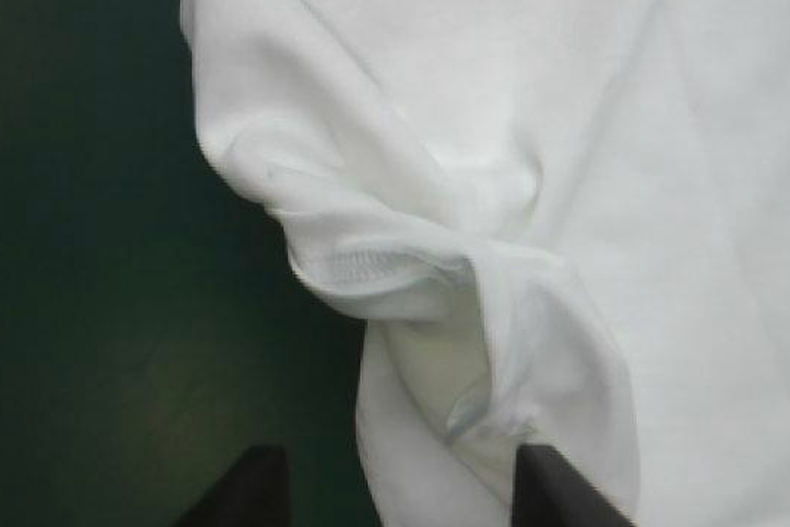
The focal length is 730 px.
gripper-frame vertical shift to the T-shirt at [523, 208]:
Up by 3 centimeters.
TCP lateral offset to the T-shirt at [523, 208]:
Right by 3 centimeters.
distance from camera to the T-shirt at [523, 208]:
19 centimeters.
